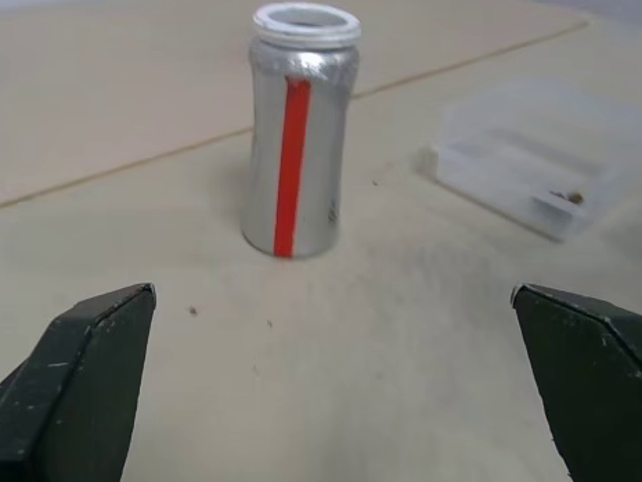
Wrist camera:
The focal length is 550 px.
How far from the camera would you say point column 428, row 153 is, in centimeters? 37.3
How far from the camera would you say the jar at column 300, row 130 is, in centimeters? 23.3
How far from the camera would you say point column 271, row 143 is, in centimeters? 23.9
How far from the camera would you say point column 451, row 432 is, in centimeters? 19.7
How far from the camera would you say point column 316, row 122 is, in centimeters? 23.4
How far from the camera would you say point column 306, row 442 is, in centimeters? 18.7
